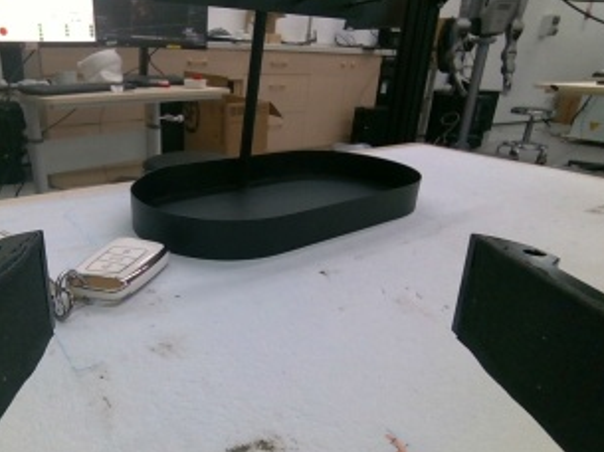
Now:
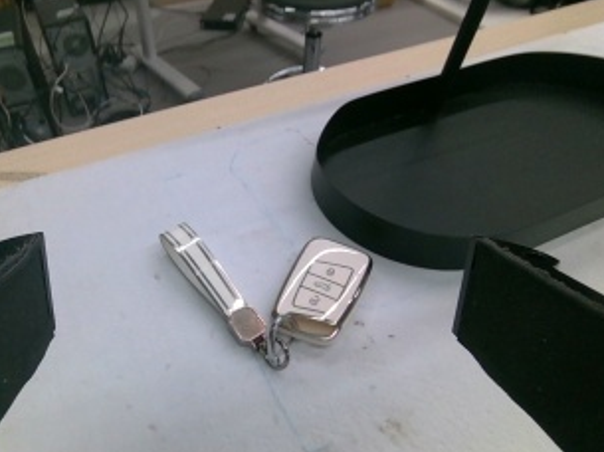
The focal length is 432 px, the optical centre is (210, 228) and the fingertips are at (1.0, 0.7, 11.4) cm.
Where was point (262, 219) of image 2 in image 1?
[83, 240]
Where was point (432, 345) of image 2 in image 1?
[213, 299]
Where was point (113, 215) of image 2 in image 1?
out of view
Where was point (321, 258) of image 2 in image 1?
[120, 244]
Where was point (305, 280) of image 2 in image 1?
[102, 256]
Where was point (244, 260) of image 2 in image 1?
[58, 262]
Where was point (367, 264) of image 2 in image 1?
[161, 249]
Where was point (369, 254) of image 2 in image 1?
[167, 249]
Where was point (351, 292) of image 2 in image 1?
[141, 262]
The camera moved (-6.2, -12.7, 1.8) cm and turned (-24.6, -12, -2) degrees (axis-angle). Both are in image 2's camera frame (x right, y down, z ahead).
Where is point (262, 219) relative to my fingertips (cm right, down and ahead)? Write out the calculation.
Same point in image 1: (83, 240)
Lens distortion: small
With the camera's turn undone = (83, 240) rotated by (24.6, 12, 2) degrees = (175, 44)
Shift in y = 44 - 219 = -175 px
Pixels from centre = 44 - 228 = -184 px
Depth = (focal length × move down - pixels from centre × move ahead) / shift = (432 × (-12.7) - (-184) × 1.8) / (-175) = (-5486.4 - (-331.2)) / (-175) = -5155.2 / (-175) = 29.5 cm
Right of the camera = (x - centre x) × depth / focal length = (262 - 210) × 29.5 / 432 = 3.6 cm
Down from the camera = (y - centre y) × depth / focal length = (219 - 228) × 29.5 / 432 = -0.6 cm
From the fingertips = (right, down, depth) - fingertips = (3.6, -0.6, 29.5) - (1.0, 0.7, 11.4) = (2.6, -1.3, 18.1) cm
Between the fingers? no
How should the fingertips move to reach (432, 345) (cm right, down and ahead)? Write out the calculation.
Same point in image 1: (213, 299)
Lens distortion: small
With the camera's turn undone = (213, 299) rotated by (24.6, 12, 2) degrees = (308, 111)
Shift in y = 111 - 345 = -234 px
Pixels from centre = 111 - 228 = -117 px
Depth = (focal length × move down - pixels from centre × move ahead) / shift = (432 × (-12.7) - (-117) × 1.8) / (-234) = (-5486.4 - (-210.6)) / (-234) = -5275.8 / (-234) = 22.5 cm
Right of the camera ≈ 11.7 cm
Down from the camera ≈ 6.2 cm
From the fingertips = (right, down, depth) - fingertips = (11.7, 6.2, 22.5) - (1.0, 0.7, 11.4) = (10.7, 5.5, 11.1) cm
Between the fingers? no
